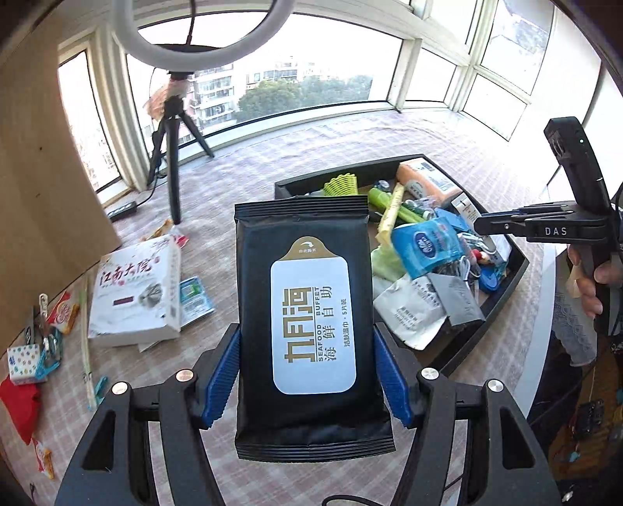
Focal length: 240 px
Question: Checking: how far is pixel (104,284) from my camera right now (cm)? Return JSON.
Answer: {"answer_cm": 21.1}

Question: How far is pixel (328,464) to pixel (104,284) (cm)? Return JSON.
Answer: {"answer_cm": 31.9}

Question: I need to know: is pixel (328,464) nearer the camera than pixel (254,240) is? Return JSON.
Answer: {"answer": false}

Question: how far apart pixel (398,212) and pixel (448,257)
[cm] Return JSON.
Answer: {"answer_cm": 9.8}

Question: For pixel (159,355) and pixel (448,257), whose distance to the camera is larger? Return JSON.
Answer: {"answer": "pixel (448,257)"}

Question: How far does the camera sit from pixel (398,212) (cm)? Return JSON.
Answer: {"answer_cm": 32.3}

